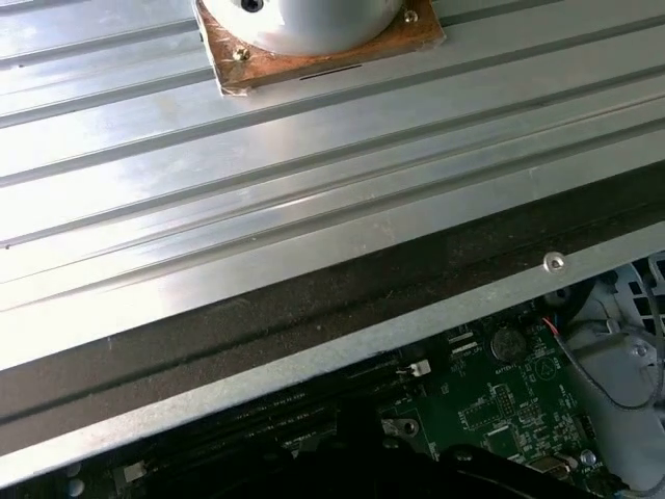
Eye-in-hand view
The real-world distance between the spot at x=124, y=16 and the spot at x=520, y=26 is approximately eleven inches.
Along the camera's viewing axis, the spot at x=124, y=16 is eleven inches out.
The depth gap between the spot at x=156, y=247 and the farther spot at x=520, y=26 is two inches.
